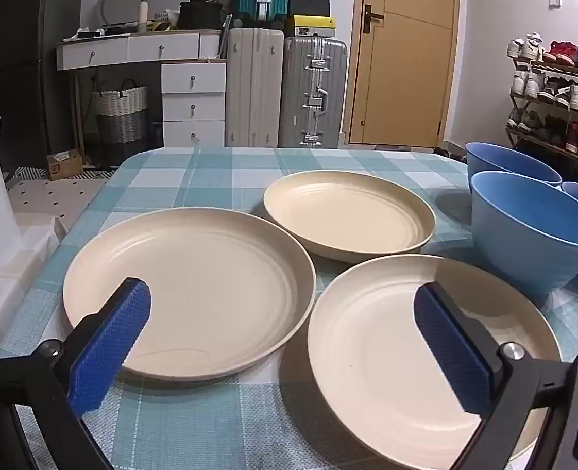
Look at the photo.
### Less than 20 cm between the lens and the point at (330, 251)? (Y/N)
N

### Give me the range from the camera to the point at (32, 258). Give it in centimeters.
43.1 cm

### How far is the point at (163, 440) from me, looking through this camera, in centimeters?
16.4 cm

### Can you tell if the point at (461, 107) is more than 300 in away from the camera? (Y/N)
N

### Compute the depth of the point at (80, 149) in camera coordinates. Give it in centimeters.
190.5 cm

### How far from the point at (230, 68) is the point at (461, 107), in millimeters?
2395 mm

